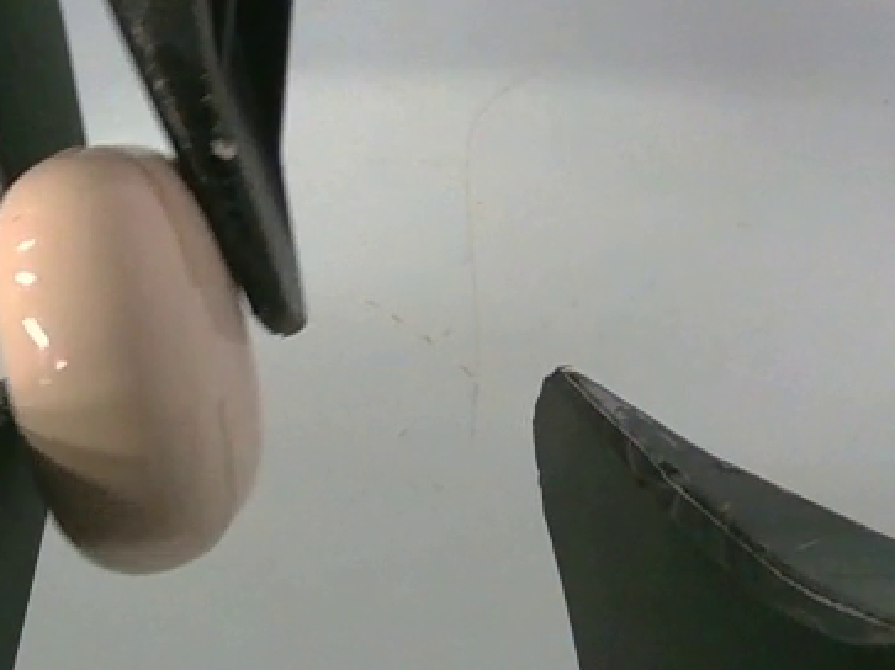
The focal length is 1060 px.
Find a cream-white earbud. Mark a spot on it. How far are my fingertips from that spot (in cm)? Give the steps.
Where the fingertips would meet: pixel (293, 395), depth ~ 14.9 cm
Cream-white earbud: pixel (124, 343), depth ~ 11.9 cm
Ahead = object depth - fingertip depth = 11.9 - 14.9 = -3.0 cm
Right of the fingertips ~ -1.9 cm
Down from the fingertips ~ -0.9 cm
Straight-line distance = sqrt(ahead**2 + right**2 + down**2) = sqrt((-3.0)**2 + (-1.9)**2 + (-0.9)**2) = 3.7 cm
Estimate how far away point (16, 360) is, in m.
0.122
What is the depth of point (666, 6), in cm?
47.2
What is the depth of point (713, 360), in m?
0.406
